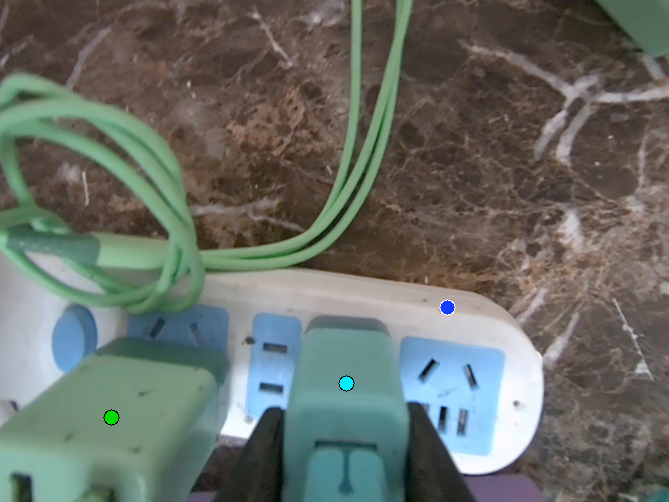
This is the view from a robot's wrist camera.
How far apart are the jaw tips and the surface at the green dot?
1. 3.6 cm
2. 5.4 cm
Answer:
2
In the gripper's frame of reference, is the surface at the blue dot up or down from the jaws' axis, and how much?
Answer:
up by 0.5 cm
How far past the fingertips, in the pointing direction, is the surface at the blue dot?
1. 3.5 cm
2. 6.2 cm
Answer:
1
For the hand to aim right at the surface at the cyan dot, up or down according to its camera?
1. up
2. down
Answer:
1
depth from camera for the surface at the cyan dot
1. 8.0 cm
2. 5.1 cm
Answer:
1
